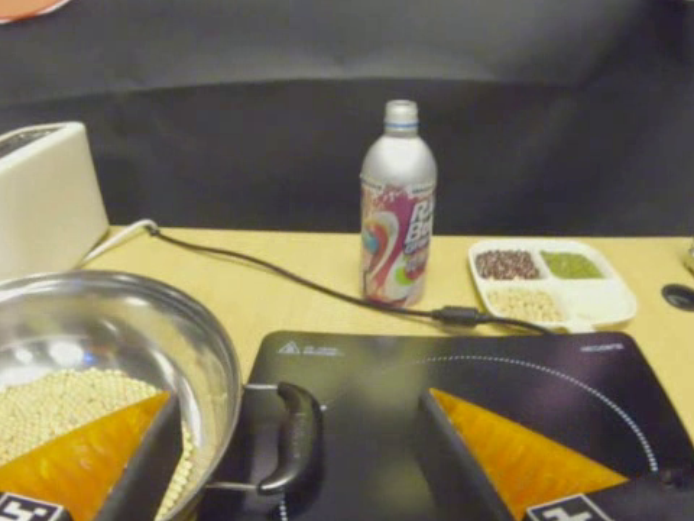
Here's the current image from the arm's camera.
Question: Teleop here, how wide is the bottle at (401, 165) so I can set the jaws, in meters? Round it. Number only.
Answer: 0.06

